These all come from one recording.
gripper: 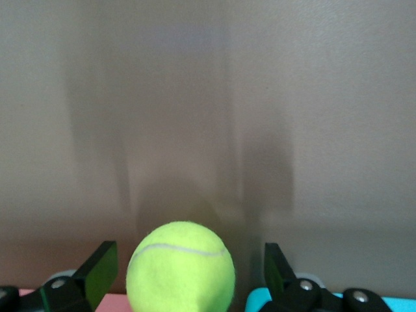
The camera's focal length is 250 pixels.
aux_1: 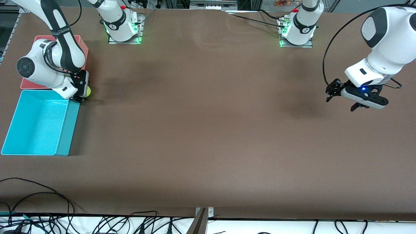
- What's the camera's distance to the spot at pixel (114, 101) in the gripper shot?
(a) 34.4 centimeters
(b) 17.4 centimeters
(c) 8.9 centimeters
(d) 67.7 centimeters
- (b)
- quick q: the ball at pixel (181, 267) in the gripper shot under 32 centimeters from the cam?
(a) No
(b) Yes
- (b)
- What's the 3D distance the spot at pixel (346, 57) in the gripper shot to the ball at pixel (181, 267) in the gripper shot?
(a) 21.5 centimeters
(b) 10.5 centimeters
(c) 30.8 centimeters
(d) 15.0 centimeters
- (d)
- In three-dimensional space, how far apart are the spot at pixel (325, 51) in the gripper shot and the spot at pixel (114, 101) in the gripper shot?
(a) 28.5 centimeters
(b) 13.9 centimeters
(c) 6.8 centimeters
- (b)
